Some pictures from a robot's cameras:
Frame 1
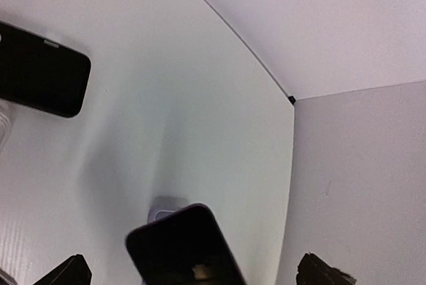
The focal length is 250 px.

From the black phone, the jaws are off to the right as seen in the photo.
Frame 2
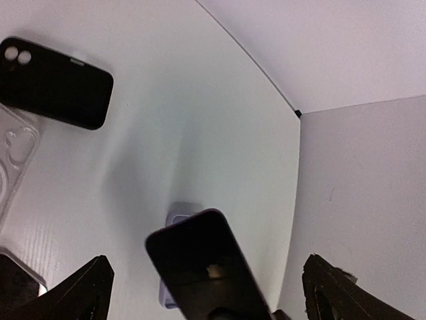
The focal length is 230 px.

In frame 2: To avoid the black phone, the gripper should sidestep right.
